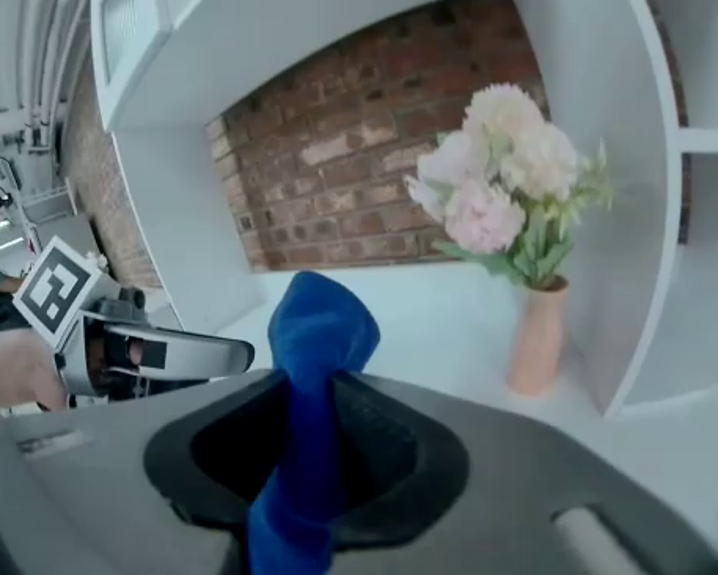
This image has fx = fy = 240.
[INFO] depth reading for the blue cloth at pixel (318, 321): 11.7 centimeters.
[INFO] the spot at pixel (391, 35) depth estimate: 29.9 centimeters.
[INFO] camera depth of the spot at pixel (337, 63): 35.3 centimeters.
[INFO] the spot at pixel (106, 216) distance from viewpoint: 114.3 centimeters.
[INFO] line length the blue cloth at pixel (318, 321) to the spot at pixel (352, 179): 43.8 centimeters.
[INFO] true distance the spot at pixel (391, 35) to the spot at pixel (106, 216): 220.2 centimeters.
